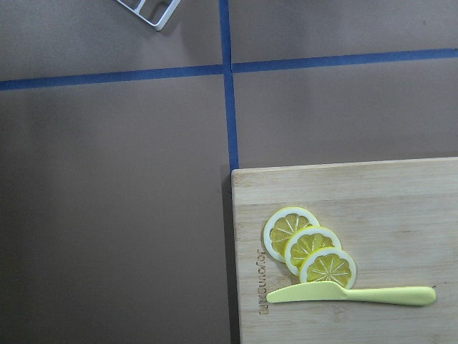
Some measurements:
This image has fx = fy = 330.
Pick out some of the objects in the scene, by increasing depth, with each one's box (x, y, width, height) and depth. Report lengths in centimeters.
lemon slice: [284, 226, 57, 50]; 33.9 cm
lemon slice: [299, 247, 57, 42]; 34.0 cm
wooden cutting board: [232, 158, 226, 186]; 34.2 cm
lemon slice: [263, 207, 56, 55]; 34.3 cm
yellow knife: [267, 281, 170, 25]; 34.3 cm

